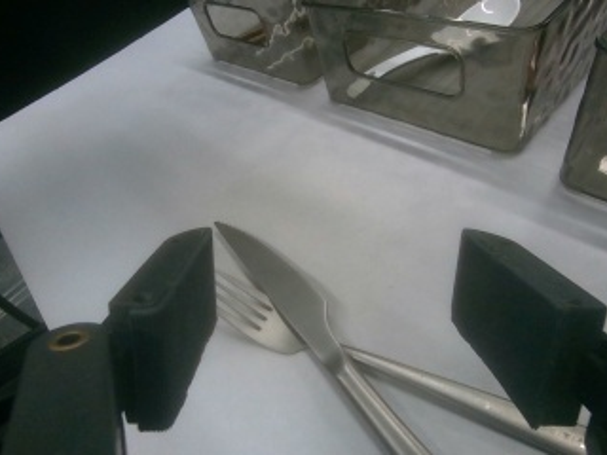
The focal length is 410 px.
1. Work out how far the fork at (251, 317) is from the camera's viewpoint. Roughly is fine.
213mm.
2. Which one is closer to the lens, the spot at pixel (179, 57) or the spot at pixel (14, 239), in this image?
The spot at pixel (14, 239), it seems.
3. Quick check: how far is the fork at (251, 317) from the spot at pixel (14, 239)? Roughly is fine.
About 227mm.
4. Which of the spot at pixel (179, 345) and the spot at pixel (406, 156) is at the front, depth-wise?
The nearer one is the spot at pixel (179, 345).
